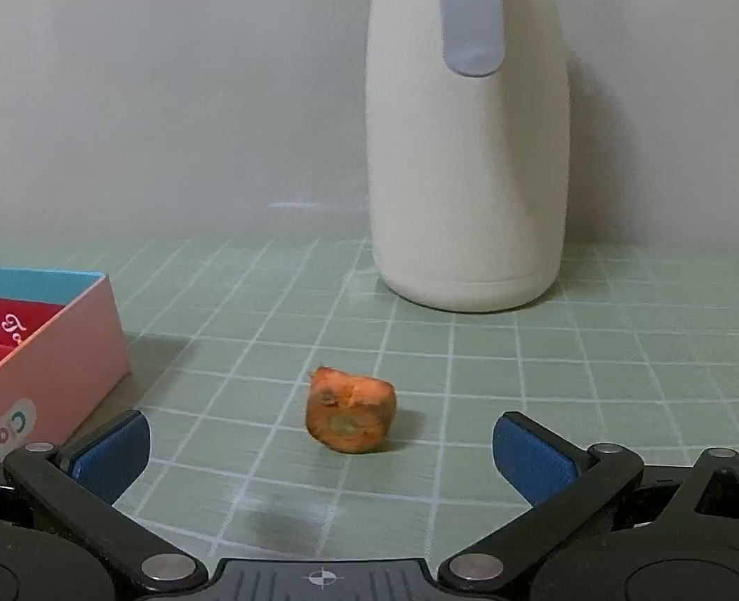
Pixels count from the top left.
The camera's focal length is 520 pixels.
The z-distance from the camera to pixel x=536, y=427 is 4.7 inches.
From the look of it, pixel x=704, y=174 is 14.9 inches from the camera.
Pixel x=626, y=67 has a depth from the camera of 14.1 inches.
The camera sees pixel x=382, y=101 at a depth of 11.1 inches.
Checking pixel x=94, y=116 against pixel x=354, y=536, the one with less depth is pixel x=354, y=536.
The range from the camera to pixel x=250, y=265 is 15.6 inches.
